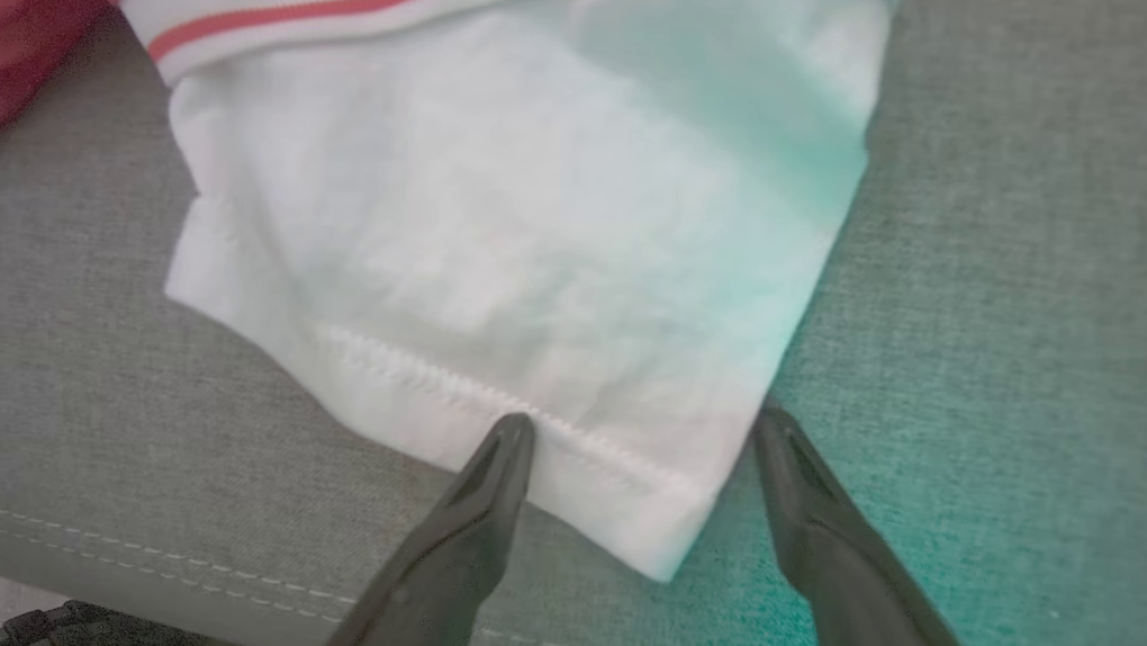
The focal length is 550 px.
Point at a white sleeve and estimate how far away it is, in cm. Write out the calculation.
Position in the image: (520, 193)
Endpoints: (279, 33), (817, 283)
Apparent span = √((817 - 279)² + (283 - 33)²) = 593 px
Real span ≈ 10.9 cm
Distance from the camera = focal length · real span / apparent span = 550 · 10.9 / 593 = 10.1 cm
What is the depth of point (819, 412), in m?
0.097
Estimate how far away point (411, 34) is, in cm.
10.3
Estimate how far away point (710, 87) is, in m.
0.093
